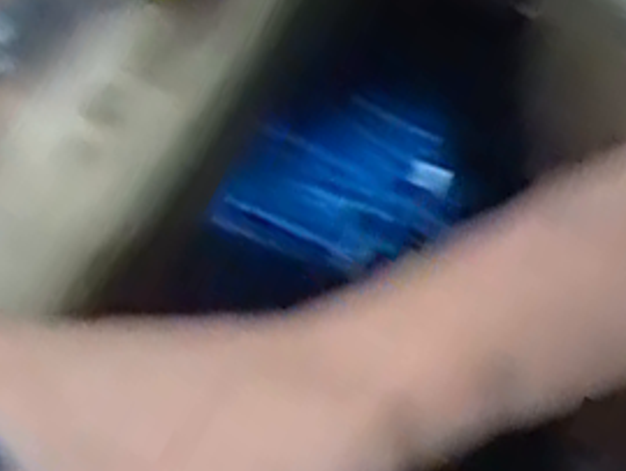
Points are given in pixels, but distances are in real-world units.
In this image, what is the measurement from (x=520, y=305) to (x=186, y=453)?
0.077 m

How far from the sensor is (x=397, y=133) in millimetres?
1125

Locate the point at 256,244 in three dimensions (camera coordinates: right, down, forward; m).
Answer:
(-0.043, 0.007, 1.193)

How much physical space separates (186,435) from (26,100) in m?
0.191

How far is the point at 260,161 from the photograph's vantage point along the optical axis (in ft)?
3.748

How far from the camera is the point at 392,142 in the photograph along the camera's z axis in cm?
112.4

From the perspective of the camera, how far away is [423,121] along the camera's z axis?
3.720 ft

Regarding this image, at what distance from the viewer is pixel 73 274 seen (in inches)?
17.83

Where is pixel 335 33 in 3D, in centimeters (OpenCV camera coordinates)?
(1.6, -14.9, 112.7)

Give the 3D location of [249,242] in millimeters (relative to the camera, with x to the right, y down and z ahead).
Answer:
(-49, 5, 1193)

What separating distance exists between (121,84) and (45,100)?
24 mm

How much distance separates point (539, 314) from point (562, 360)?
14 millimetres

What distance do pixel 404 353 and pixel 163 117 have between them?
0.550 feet

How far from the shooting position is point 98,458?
31.0 cm

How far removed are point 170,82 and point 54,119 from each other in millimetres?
36

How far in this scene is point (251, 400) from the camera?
1.038ft

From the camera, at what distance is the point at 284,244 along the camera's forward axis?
1.186 meters

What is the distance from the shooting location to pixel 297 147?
1.124 m

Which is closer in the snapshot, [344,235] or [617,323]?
[617,323]
